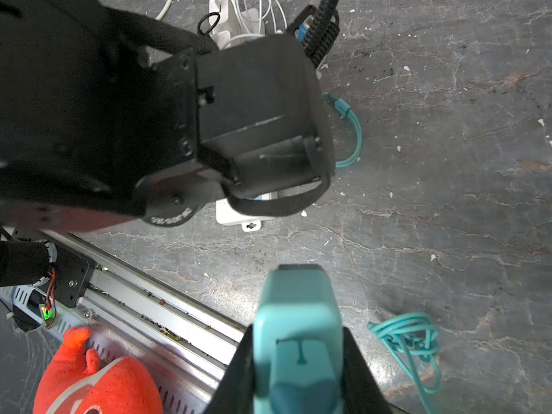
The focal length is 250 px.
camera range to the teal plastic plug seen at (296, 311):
7 centimetres
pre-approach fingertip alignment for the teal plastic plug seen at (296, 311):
0 centimetres to the left, 3 centimetres up
